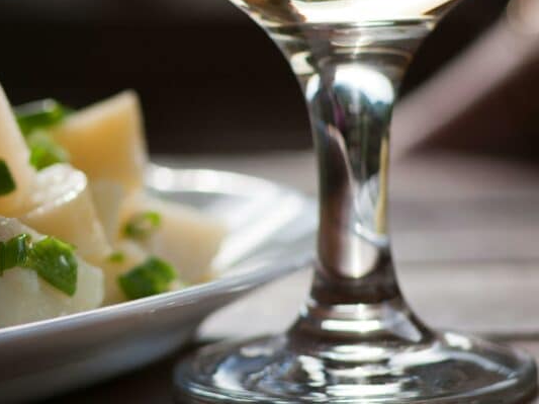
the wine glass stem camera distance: 373 mm
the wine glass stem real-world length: 55 mm
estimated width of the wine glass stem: 12 mm
